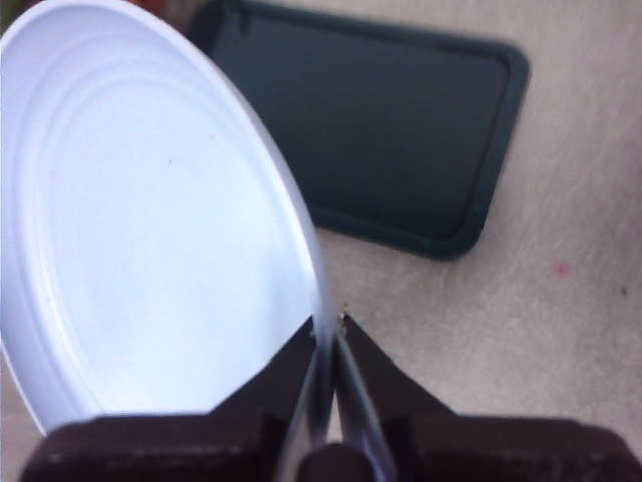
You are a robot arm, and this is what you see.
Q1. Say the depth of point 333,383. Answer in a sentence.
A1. From the look of it, point 333,383 is 118 mm from the camera.

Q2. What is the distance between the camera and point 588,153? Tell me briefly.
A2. The photo places point 588,153 at a depth of 303 mm.

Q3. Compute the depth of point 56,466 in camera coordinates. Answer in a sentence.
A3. From the look of it, point 56,466 is 53 mm from the camera.

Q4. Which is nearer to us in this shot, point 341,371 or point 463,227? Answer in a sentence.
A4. Comparing how far point 341,371 and point 463,227 are from the camera, the nearer is point 341,371.

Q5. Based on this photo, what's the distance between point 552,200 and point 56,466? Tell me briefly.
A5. Point 552,200 and point 56,466 are 310 mm apart.

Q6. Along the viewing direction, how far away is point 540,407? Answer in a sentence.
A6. In this image, the depth of point 540,407 is roughly 273 mm.

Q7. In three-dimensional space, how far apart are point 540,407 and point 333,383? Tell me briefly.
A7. As the crow flies, point 540,407 to point 333,383 is 210 mm.

